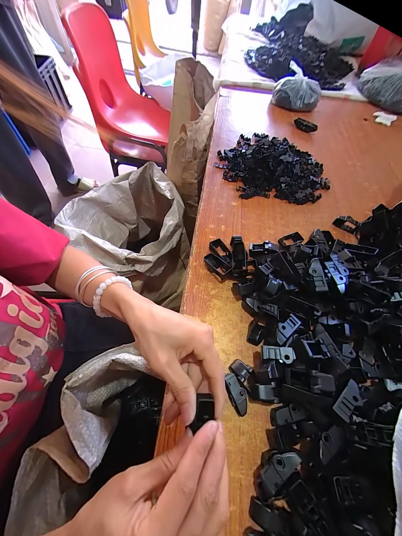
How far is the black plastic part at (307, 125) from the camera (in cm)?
58.7
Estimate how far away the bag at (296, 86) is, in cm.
63.3
